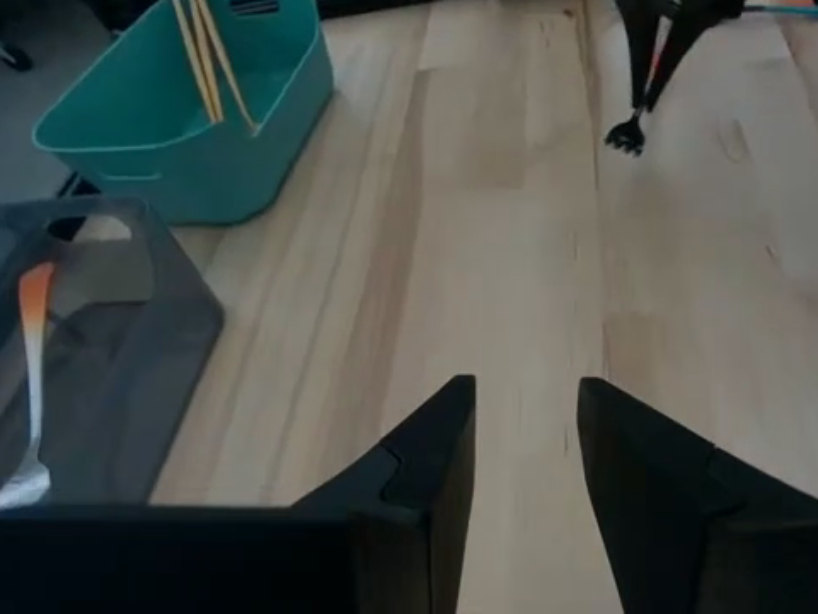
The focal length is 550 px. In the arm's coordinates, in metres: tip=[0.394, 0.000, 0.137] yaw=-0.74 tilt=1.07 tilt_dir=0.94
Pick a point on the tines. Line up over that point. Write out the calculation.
Tines: pixel (629, 132)
Spot straight below the gripper: (580, 590)
Gap right in the picture ≈ 0.058 m
Gap up in the picture ≈ 0.248 m
Picture right, in the arm's axes = (cos(yaw), sin(yaw)) = (cos(-0.74), sin(-0.74)) = (0.738, -0.674)
Picture up, in the arm's axes = (-sin(yaw), cos(yaw)) = (0.674, 0.738)
Move = gap right * picture right + gap up * picture up = 0.058 * (0.738, -0.674) + 0.248 * (0.674, 0.738) = (0.210, 0.144) m
Target = tip + move = (0.394, 0.000) + (0.210, 0.144) = (0.604, 0.144) m
Length of the move = sqrt(0.210^2 + 0.144^2) = 0.255 m
Already lined up (within 0.02 m)? 0.255 >= 0.02, so no
